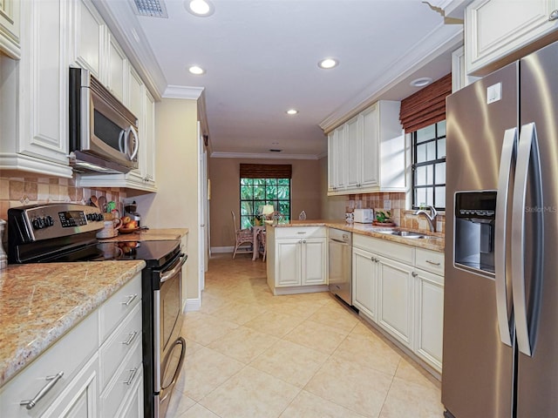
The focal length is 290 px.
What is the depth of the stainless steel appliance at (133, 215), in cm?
298.0
